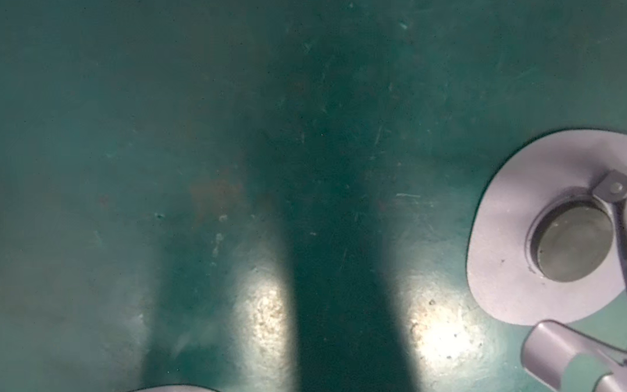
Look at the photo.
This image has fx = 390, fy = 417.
Any idea how far point (x=258, y=136) is from point (x=32, y=263), in meters? Round it. Number only.
Answer:
0.09
Looking at this photo, what's the depth of point (x=275, y=369), in meters? Round it. Number only.
Answer:
0.16
Could you estimate how far point (x=429, y=50) is from the camera, in meters? Round it. Number only.
Answer:
0.13
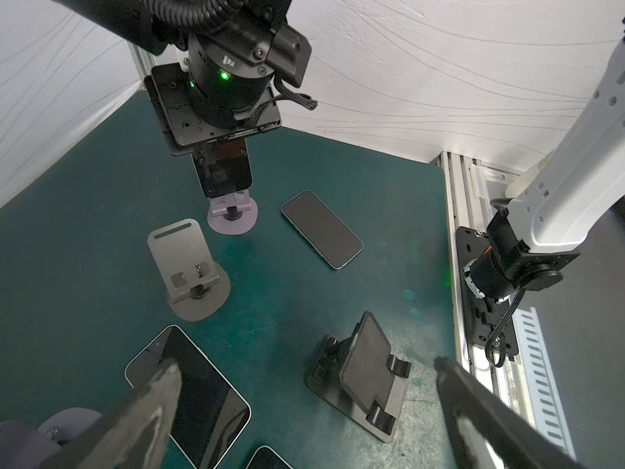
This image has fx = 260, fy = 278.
Any idea how far point (x=77, y=271) is from point (x=579, y=369), in meters? Round it. Number only.
Answer:
0.72
Looking at this photo, what's the depth of point (x=579, y=369), in meters? Round it. Number only.
Answer:
0.38
Could you estimate how far point (x=77, y=271) is from the camera, in meters? Round it. Number only.
Answer:
0.36
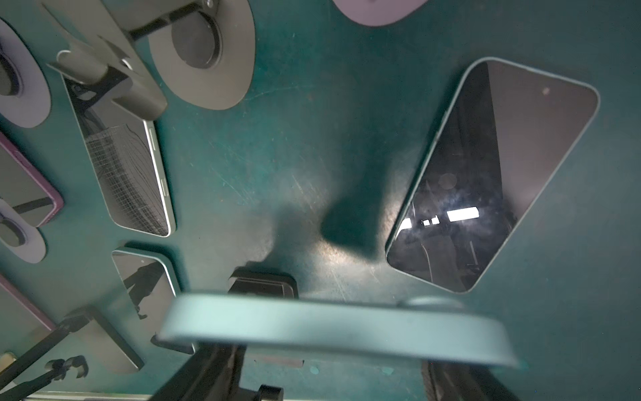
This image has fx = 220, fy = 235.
Any idea how far point (x=305, y=204) is from point (x=321, y=227), in meters? Round it. Number only.
Answer:
0.02
Looking at this photo, what's the depth of point (x=465, y=64), in meters? Round it. Number only.
Answer:
0.13
Could you estimate how far point (x=305, y=204) is from the camera, in meters? Round it. Number only.
Answer:
0.19
